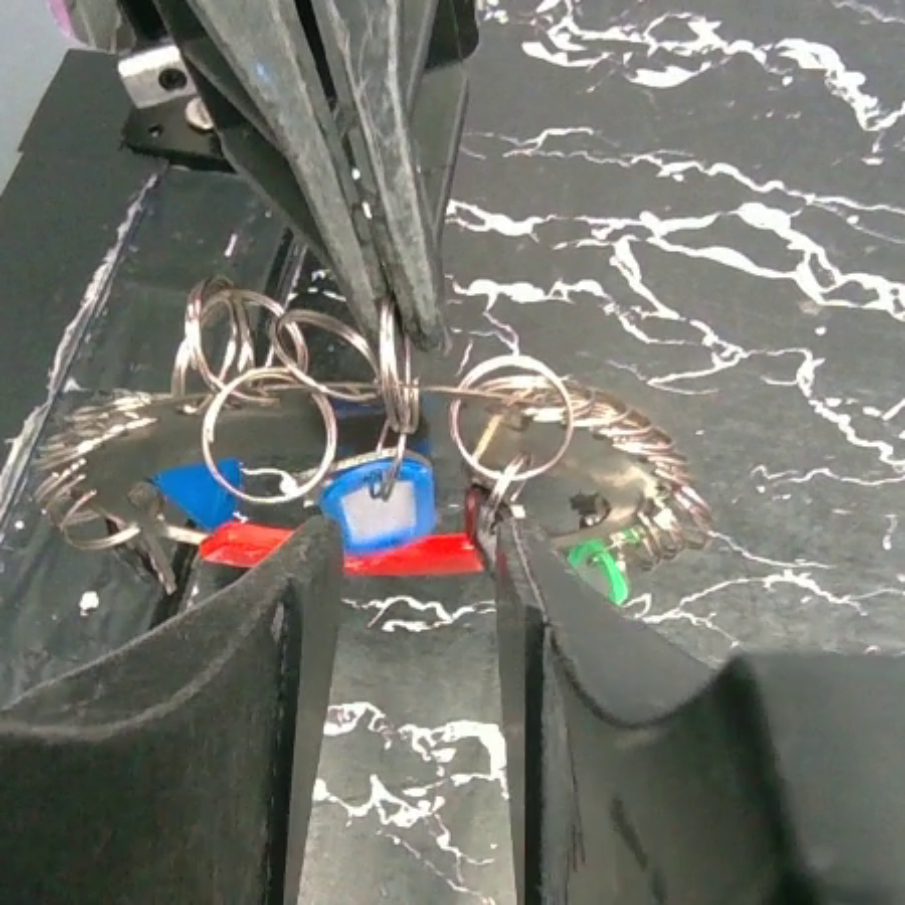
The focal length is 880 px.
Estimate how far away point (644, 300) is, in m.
0.345
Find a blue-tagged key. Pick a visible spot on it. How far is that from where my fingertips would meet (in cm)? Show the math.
Where the fingertips would meet: pixel (414, 534), depth ≈ 14.9 cm
Blue-tagged key: pixel (385, 521), depth ≈ 15.8 cm
Forward = object depth - fingertip depth = 15.8 - 14.9 = 0.9 cm
Right of the fingertips ≈ -0.6 cm
Down from the fingertips ≈ -0.1 cm
Total distance = √(forward² + right² + down²) = √(0.9² + (-0.6)² + (-0.1)²) = 1.1 cm
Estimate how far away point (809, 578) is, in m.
0.297
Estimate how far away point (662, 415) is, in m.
0.323
